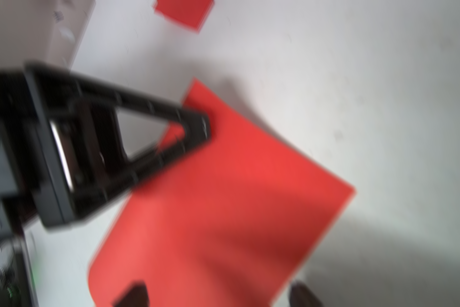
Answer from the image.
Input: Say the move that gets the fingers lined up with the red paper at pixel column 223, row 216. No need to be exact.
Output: Right 4 mm, then up 10 mm
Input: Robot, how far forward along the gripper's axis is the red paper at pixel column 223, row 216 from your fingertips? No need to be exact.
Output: 40 mm
